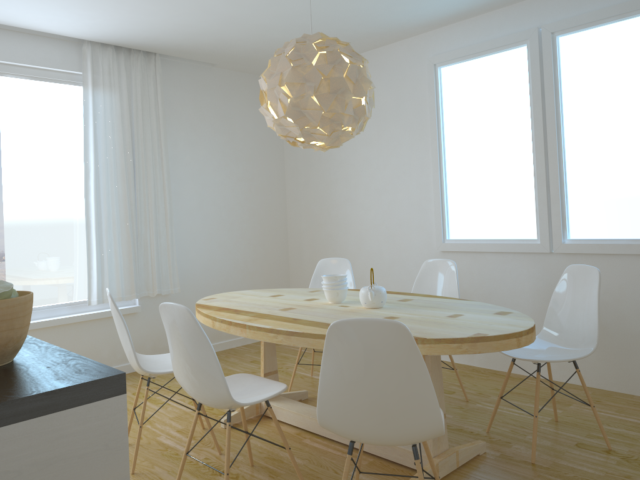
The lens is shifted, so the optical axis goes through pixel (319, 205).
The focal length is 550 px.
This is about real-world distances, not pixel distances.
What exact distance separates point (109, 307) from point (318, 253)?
2017 mm

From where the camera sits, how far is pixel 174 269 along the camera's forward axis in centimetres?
484

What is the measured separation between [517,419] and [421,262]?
1659 millimetres

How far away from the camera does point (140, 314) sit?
4.69m

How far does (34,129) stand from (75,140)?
315mm

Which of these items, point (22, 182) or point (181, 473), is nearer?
point (181, 473)

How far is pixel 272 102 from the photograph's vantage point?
9.44 ft

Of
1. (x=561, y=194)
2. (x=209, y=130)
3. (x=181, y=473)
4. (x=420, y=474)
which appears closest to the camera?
(x=420, y=474)

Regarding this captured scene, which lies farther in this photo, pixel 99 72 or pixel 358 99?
pixel 99 72

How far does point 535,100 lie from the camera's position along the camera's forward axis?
3.88m

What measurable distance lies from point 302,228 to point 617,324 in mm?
3046

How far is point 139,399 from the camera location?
3878 mm

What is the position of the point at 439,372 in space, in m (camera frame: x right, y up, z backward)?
(0.56, -0.79, -2.61)

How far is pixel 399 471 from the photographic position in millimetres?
2626

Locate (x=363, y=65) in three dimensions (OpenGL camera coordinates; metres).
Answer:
(0.23, 0.74, -2.94)

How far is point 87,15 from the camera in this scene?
152 inches

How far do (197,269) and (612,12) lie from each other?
151 inches

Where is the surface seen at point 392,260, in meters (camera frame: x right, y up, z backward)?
(0.64, -0.49, -4.88)

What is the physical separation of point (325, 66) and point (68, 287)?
9.56ft

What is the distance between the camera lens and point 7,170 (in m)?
4.11

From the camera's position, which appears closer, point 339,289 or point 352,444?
point 352,444

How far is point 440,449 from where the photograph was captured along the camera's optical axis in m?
2.59

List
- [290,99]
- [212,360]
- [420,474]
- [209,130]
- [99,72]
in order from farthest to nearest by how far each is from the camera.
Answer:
[209,130], [99,72], [290,99], [212,360], [420,474]
